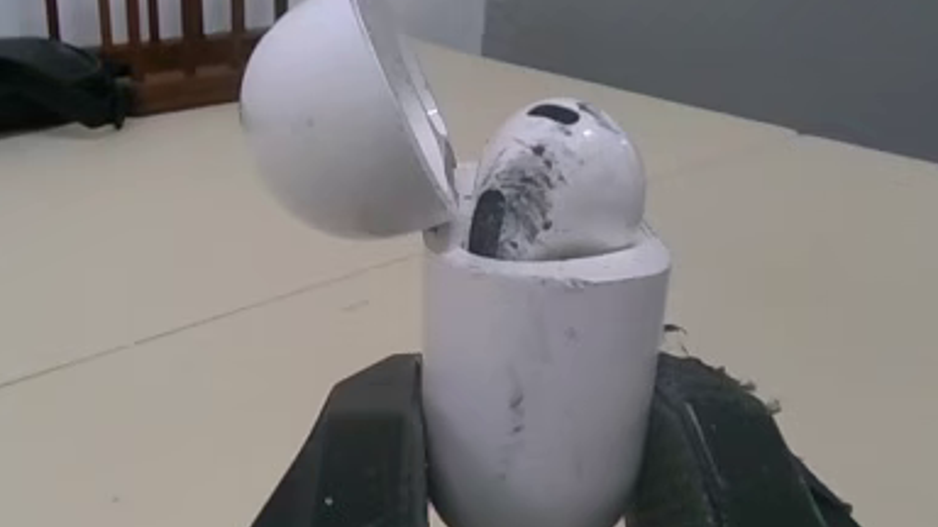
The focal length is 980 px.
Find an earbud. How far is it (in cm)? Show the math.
Pixel: (563, 186)
Edges: (477, 180), (643, 180)
Size in the image = 643 - 477 = 166 px
Physical size ≈ 1.4 cm
Distance = focal length * physical size / size in the image = 980 * 1.4 / 166 = 8.3 cm
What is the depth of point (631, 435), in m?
0.080
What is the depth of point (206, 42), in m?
0.699
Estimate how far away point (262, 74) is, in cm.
7.5
